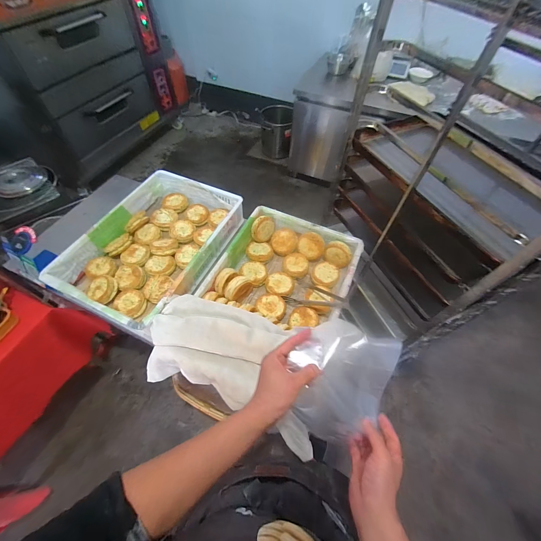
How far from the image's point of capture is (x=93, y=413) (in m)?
1.369

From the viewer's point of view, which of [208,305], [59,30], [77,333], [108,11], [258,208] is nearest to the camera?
[208,305]

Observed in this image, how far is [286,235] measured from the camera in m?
1.002

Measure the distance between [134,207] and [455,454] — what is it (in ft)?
6.678

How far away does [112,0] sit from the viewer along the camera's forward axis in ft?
6.239

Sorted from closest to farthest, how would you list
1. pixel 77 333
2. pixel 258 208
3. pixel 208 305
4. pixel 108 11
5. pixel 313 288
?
pixel 208 305
pixel 313 288
pixel 258 208
pixel 77 333
pixel 108 11

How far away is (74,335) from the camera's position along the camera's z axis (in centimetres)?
109.2

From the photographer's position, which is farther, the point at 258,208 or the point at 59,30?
the point at 59,30

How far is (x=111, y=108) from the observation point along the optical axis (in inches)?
87.87

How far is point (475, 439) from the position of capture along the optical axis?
1444mm

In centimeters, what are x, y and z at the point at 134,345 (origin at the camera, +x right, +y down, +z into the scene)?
(-86.0, 47.2, 166.3)

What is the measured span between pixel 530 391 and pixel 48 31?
387.4 cm

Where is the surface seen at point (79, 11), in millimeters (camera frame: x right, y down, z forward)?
(-1262, -1706, 1741)

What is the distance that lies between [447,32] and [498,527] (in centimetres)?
300.8

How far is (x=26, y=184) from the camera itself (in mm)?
1724

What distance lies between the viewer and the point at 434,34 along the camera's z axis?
1909 mm

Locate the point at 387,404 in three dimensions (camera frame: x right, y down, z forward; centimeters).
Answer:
(65.6, 75.1, 147.5)

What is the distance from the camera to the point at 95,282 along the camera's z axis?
88.7 cm

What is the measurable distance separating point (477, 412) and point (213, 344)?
5.326 ft

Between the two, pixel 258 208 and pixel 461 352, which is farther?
pixel 461 352

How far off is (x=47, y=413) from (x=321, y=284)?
1595 millimetres

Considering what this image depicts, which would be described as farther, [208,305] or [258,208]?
[258,208]

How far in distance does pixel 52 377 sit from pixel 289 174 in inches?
89.40
